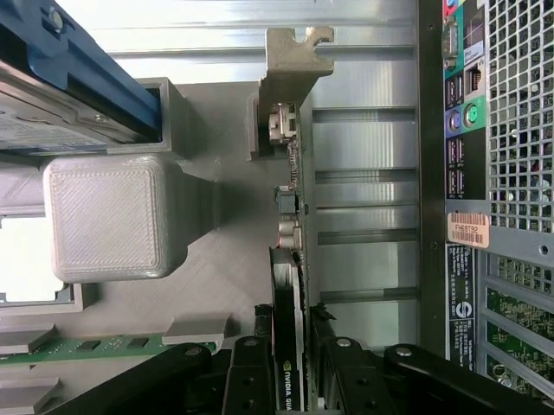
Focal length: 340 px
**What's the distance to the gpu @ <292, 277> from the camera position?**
It's about 14.2 cm away.

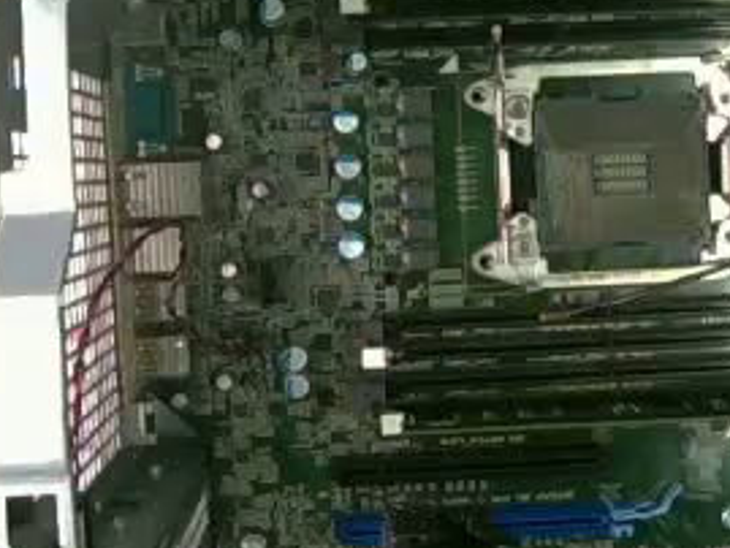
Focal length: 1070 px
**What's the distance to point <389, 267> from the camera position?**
It's about 35.9 cm away.

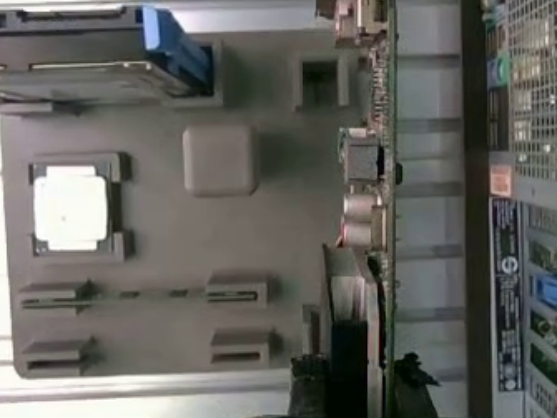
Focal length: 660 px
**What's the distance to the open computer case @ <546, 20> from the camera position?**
It's about 28.8 cm away.

